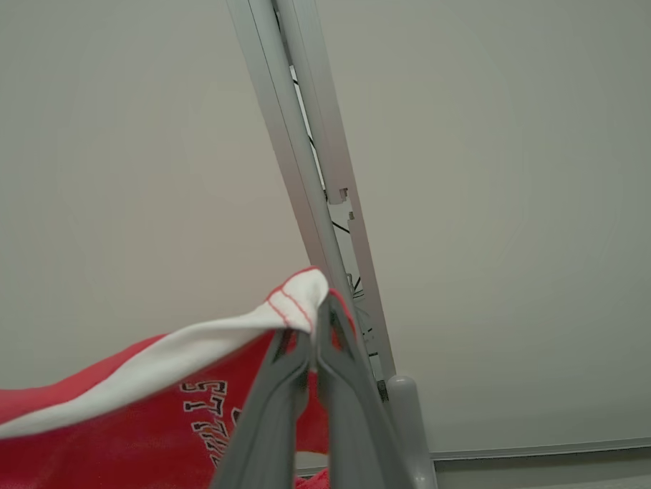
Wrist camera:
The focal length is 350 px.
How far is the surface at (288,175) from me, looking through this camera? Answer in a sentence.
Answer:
The surface at (288,175) lies at roughly 377 mm from the camera.
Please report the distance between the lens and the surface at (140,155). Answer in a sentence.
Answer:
The surface at (140,155) sits 386 mm from the camera.
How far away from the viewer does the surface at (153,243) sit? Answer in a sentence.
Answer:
The distance between the lens and the surface at (153,243) is 425 mm.
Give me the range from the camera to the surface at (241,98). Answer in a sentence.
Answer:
The distance from the camera to the surface at (241,98) is 356 mm.
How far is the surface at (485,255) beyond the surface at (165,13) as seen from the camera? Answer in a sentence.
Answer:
The depth of the surface at (485,255) minus the depth of the surface at (165,13) comes out to 55 mm.
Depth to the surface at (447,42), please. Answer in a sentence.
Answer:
From where the picture was taken, the surface at (447,42) is about 325 mm away.
